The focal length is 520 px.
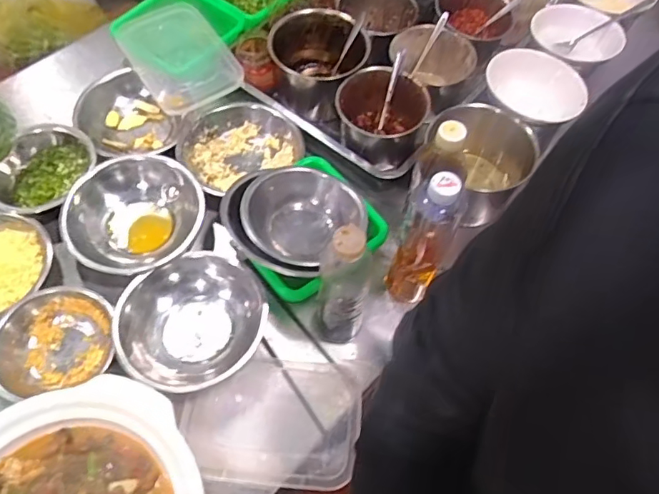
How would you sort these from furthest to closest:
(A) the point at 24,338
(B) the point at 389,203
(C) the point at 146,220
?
1. (B) the point at 389,203
2. (C) the point at 146,220
3. (A) the point at 24,338

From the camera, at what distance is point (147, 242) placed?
76.6cm

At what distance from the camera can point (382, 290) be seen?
770 mm

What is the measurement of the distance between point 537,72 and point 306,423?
625 mm

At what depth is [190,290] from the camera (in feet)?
2.290

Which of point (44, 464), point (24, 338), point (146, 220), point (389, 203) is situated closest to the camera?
point (44, 464)

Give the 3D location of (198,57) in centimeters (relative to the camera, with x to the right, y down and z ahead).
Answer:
(-21.9, -31.7, 87.8)

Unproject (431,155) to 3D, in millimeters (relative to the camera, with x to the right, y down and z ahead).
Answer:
(126, -113, 647)

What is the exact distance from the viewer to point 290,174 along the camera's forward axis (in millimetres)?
735

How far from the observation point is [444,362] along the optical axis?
1.111 ft

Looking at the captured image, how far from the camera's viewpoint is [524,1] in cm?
94.1

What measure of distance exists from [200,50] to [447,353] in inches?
29.37

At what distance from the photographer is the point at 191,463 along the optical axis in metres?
0.574

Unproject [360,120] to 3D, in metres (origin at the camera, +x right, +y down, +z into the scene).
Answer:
(0.053, -0.218, 0.902)

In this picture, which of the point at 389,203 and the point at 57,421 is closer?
the point at 57,421

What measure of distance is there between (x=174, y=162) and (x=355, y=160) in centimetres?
27.1

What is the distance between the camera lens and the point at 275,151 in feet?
2.799

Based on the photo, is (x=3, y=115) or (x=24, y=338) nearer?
(x=24, y=338)

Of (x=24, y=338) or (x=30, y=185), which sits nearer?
(x=24, y=338)

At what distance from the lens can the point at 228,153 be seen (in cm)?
84.6

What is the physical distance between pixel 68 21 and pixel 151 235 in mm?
1777

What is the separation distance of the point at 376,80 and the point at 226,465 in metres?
0.625

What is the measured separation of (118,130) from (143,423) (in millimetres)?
492
